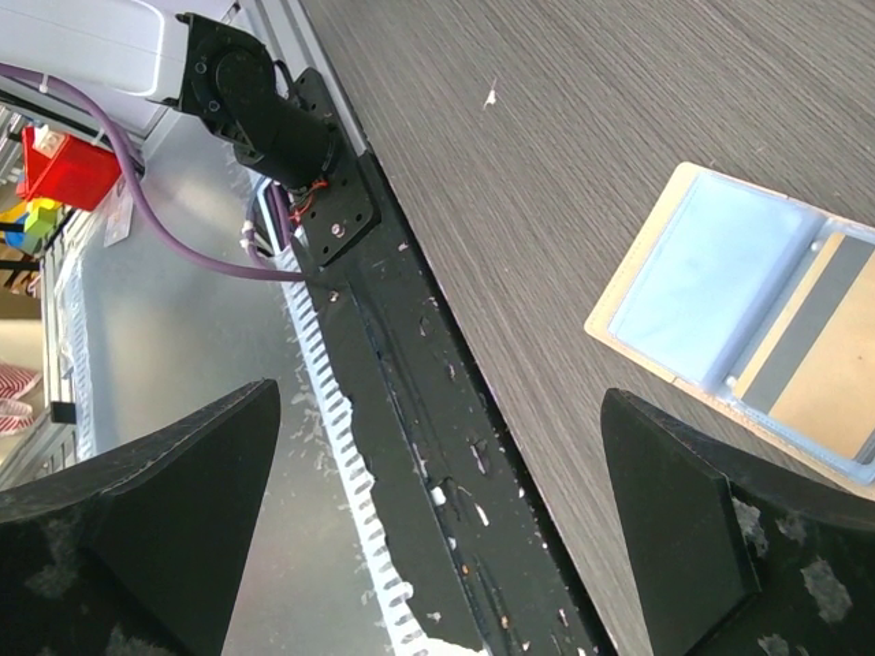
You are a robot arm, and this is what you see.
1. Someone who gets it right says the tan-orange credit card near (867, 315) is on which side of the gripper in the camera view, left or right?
Right
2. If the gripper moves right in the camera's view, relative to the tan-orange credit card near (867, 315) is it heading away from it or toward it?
Toward it
